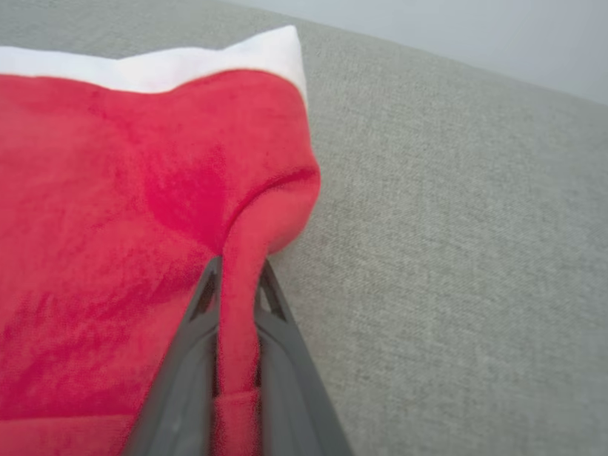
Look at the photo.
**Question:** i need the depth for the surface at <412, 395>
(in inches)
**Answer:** About 4.3in from the camera.

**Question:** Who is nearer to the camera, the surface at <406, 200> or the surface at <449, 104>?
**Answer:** The nearer one is the surface at <406, 200>.

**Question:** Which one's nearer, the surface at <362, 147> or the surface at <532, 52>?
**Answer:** Looks like the surface at <362, 147>.

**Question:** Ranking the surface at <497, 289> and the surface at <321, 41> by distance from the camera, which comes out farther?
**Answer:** That would be the surface at <321, 41>.

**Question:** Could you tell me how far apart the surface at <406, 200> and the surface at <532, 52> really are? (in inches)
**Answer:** Estimated: 13.1in.

